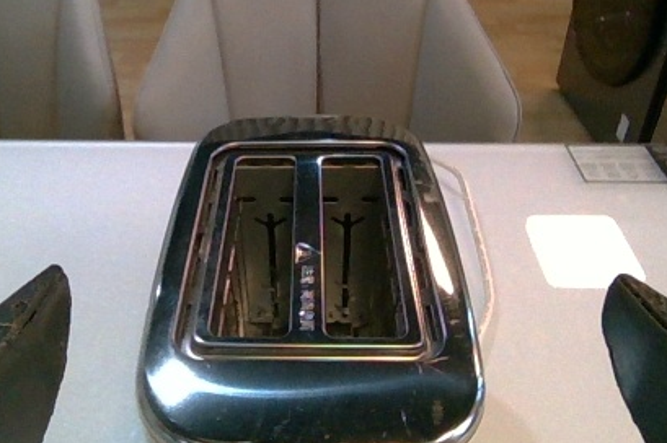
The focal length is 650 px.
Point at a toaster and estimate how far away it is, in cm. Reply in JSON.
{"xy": [312, 383], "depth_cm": 26.4}
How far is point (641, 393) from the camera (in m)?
0.090
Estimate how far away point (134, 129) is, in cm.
83.1
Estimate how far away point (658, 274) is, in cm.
58.2
